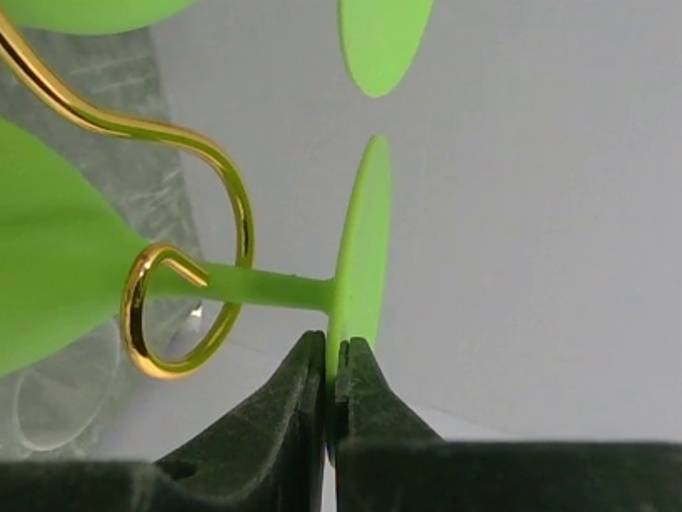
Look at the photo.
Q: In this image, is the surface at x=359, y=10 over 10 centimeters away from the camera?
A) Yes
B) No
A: A
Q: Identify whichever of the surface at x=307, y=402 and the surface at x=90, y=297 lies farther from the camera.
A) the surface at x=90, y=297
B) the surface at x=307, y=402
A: A
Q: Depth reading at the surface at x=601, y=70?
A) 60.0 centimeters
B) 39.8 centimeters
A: B
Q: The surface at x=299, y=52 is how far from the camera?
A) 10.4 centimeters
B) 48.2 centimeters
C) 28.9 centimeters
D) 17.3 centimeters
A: B
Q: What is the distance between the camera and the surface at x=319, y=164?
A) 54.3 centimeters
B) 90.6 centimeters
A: A
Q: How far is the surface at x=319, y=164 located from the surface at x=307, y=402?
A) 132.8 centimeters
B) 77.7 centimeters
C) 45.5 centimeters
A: C
